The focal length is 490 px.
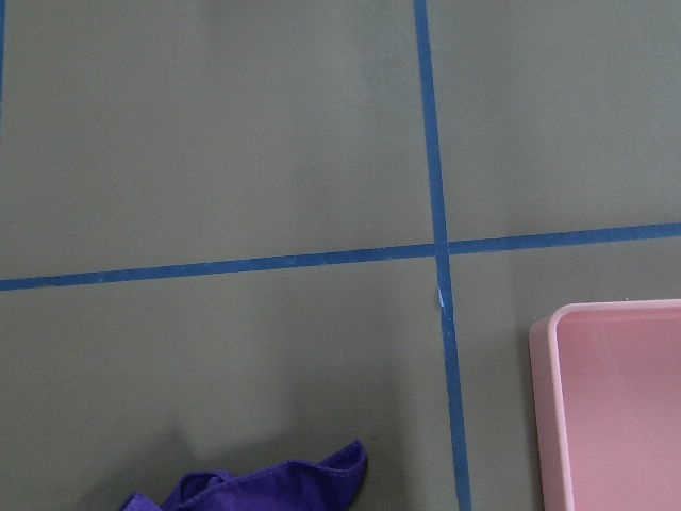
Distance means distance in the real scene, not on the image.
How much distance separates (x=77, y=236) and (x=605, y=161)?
1.450ft

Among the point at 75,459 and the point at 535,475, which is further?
the point at 75,459

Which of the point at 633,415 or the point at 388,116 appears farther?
the point at 388,116

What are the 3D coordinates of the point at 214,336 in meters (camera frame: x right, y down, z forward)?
(-0.105, 0.068, 0.405)

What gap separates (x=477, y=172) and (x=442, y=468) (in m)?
0.225

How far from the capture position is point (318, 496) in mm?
362

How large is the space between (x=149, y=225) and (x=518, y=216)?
30.6cm

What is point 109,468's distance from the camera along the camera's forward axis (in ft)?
1.331

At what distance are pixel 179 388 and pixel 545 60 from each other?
1.294ft

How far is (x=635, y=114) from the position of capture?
371 mm

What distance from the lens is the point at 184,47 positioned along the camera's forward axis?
441mm

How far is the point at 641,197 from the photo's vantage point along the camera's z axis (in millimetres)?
363

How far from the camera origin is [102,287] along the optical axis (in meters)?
0.426

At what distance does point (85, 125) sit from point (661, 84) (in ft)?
1.581

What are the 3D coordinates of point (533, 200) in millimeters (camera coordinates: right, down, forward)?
(146, -41, 375)

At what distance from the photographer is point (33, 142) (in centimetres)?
45.6

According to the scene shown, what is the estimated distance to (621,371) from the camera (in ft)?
1.143

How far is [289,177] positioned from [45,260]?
0.234m

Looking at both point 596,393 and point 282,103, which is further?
point 282,103

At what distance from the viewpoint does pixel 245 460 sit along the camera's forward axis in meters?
0.390

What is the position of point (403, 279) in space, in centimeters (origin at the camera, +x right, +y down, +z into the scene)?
(4.8, 2.0, 38.5)
